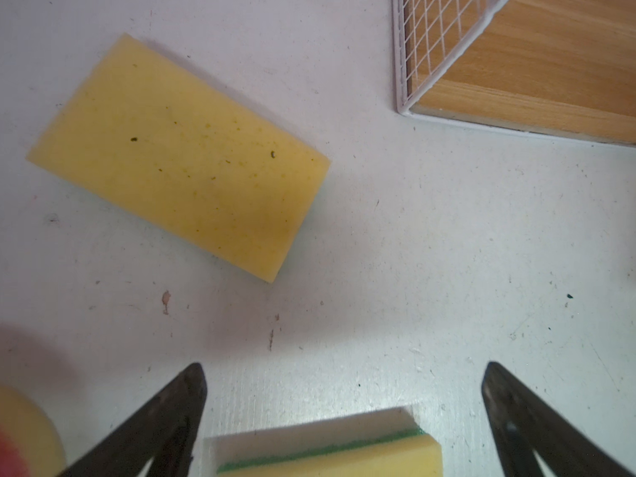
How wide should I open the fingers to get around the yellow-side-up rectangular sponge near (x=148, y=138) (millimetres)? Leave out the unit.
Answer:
67
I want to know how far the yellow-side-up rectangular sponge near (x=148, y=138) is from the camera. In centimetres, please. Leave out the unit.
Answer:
13.1
